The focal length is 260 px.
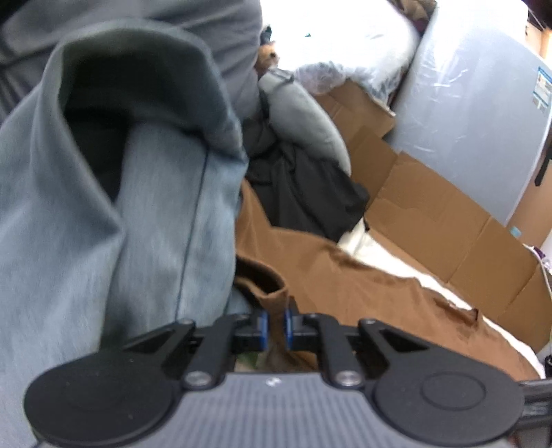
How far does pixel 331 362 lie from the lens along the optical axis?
2.56 inches

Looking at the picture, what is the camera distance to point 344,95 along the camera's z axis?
53.4 cm

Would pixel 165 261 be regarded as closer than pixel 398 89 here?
Yes

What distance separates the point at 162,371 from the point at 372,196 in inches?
25.17

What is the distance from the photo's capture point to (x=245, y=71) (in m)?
0.35

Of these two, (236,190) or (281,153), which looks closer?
(236,190)

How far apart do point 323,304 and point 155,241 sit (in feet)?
0.60

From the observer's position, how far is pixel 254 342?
0.09 meters

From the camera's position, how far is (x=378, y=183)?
0.59 m

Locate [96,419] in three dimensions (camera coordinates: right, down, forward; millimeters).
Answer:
(-39, 40, 37)

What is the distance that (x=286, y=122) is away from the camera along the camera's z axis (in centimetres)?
38.5

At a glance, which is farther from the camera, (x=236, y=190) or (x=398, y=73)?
(x=398, y=73)

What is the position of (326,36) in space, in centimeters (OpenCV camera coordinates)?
(14.3, -53.7, 49.4)

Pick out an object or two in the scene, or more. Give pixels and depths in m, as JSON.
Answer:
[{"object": "grey pillow", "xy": [304, 114], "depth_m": 0.372}, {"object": "grey-blue garment", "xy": [104, 224], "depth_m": 0.086}, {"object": "plastic-wrapped mattress", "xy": [466, 103], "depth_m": 0.418}, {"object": "black garment", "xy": [304, 196], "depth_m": 0.342}]

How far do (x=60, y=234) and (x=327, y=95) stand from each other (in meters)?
0.64

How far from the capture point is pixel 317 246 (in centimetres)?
31.5

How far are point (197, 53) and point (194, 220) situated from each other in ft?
0.31

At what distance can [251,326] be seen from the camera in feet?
0.33
